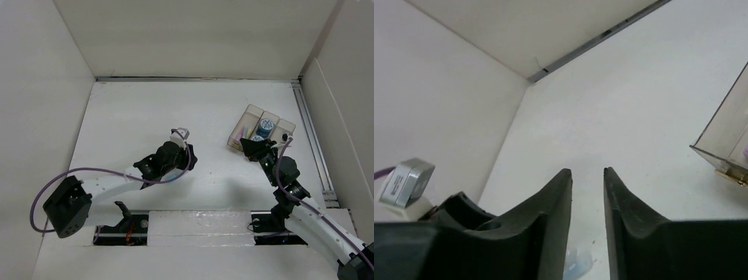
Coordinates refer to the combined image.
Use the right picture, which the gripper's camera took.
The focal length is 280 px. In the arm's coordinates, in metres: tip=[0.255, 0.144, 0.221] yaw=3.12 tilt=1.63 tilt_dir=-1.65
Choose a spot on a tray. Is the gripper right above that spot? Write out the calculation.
Tray: at (735, 108)
Spot straight below the gripper: (745, 265)
Offset right in the image ≈ 0.061 m (measured in the arm's xy plane; from this camera angle, the point appears left of the landing spot)
Offset up in the image ≈ 0.135 m
Image right, in the arm's axes = (cos(yaw), sin(yaw)) = (cos(3.12), sin(3.12)) = (-1.000, 0.022)
Image up, in the arm's axes = (-sin(yaw), cos(yaw)) = (-0.022, -1.000)
Move = offset right × image right + offset up × image up = 0.061 × (-1.000, 0.022) + 0.135 × (-0.022, -1.000) = (-0.064, -0.134) m
Goal = tip + move = (0.255, 0.144) + (-0.064, -0.134) = (0.191, 0.010) m
Distance to move = √((-0.064)² + (-0.134)²) = 0.148 m
Lined up (within 0.02 m)? 0.148 ≥ 0.02, so no
